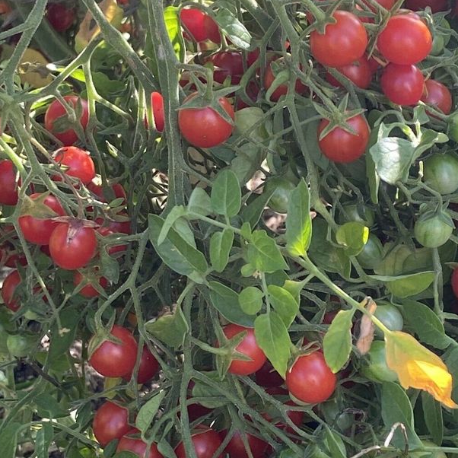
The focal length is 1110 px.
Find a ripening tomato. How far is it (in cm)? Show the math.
Position in the image: (339, 40)
Opposite edges: (316, 59), (361, 23)
Apparent size = sqrt((361 - 316)**2 + (59 - 23)**2) = 58 px
True size ~ 2.6 cm
Depth = focal length * true size / apparent size = 1110 * 2.6 / 58 = 49.8 cm
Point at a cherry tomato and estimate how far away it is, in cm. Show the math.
Position in the image: (205, 124)
Opposite edges: (179, 126), (233, 122)
Apparent size = sqrt((233 - 179)**2 + (126 - 122)**2) = 54 px
True size ~ 2.6 cm
Depth = focal length * true size / apparent size = 1110 * 2.6 / 54 = 53.4 cm
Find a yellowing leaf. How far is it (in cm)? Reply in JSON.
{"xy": [418, 367], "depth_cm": 44.4}
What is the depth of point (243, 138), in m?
0.53
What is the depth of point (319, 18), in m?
0.49
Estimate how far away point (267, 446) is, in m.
0.55
